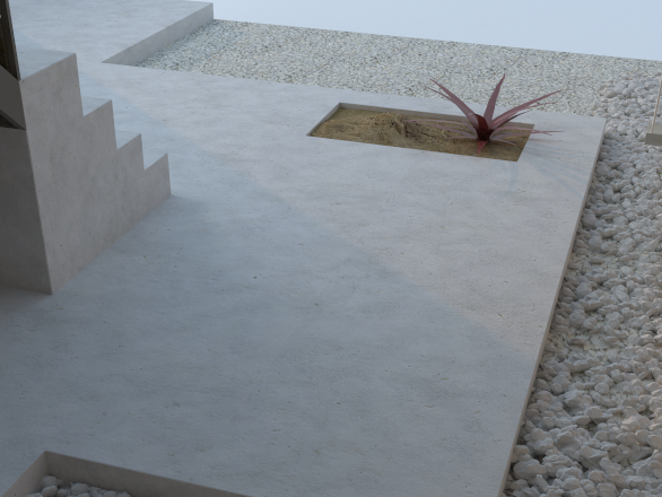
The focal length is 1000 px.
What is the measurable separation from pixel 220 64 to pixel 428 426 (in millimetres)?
4086

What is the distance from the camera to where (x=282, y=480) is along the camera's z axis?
99.8 inches

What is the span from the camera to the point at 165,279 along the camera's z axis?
140 inches

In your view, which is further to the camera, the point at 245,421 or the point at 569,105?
the point at 569,105

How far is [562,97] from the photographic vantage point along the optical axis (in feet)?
19.3

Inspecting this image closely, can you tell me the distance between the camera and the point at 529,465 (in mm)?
2675

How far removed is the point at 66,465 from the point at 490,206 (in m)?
2.19

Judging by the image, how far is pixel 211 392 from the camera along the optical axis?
2902mm

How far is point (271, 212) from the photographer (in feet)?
13.4

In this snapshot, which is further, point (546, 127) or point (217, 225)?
point (546, 127)

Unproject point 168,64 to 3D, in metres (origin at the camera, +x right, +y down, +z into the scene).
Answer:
(-1.00, -1.12, 6.38)

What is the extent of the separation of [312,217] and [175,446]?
1574mm

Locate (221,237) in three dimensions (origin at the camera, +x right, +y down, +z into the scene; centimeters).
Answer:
(-42, -4, 386)

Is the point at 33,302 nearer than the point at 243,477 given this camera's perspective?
No

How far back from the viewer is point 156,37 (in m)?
6.62

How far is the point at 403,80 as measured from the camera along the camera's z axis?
6136 millimetres

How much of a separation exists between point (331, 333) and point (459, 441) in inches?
26.5

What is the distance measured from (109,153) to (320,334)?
110 centimetres

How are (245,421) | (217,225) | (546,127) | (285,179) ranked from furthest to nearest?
(546,127), (285,179), (217,225), (245,421)

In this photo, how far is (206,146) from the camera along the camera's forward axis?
15.6ft

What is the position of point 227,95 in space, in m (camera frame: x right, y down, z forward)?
(-0.55, -0.80, 5.46)

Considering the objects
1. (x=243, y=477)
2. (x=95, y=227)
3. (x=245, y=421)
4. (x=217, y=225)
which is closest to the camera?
(x=243, y=477)

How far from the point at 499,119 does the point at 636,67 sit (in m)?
1.99
